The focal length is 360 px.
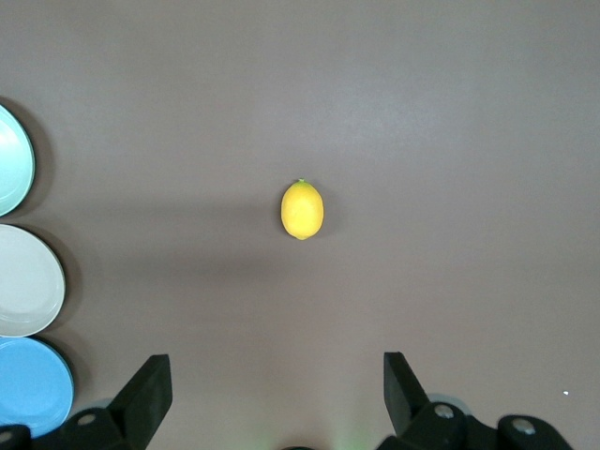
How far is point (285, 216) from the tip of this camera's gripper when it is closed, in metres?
0.37

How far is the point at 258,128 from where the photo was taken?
539 millimetres

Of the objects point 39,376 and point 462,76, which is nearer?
point 462,76

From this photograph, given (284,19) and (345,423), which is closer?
(284,19)

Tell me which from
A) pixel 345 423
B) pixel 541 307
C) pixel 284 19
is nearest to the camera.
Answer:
pixel 284 19

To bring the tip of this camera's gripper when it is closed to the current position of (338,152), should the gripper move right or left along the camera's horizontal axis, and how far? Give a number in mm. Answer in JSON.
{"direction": "right", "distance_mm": 65}

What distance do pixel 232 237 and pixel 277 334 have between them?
18.0 cm

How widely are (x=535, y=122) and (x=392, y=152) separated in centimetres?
21.3

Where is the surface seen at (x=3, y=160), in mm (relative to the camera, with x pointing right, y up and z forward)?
(-464, 102, 558)

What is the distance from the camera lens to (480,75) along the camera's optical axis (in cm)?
51.5

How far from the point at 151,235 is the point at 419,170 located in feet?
1.41

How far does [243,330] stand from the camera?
610 millimetres

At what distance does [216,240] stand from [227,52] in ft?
0.92

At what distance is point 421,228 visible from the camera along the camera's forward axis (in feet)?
1.85

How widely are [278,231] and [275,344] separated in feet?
0.65

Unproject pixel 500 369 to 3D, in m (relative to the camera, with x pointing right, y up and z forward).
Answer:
(0.338, -0.245, 0.615)

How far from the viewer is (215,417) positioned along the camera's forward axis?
645mm

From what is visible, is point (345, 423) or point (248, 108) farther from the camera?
point (345, 423)

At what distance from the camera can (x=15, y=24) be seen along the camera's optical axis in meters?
0.51

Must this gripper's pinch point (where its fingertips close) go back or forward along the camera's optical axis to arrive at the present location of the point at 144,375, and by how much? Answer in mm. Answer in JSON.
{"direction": "back", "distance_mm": 35}

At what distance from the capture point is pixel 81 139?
54.8cm

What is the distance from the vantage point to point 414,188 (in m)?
0.55

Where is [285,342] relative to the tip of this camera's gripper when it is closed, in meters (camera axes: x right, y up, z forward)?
(-0.018, -0.137, 0.449)

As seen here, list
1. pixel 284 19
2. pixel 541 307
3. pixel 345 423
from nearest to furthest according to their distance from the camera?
pixel 284 19 → pixel 541 307 → pixel 345 423

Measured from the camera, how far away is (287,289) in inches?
23.33

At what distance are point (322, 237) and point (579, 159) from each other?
0.40 meters

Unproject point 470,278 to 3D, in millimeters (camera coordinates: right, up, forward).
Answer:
(270, -84, 582)
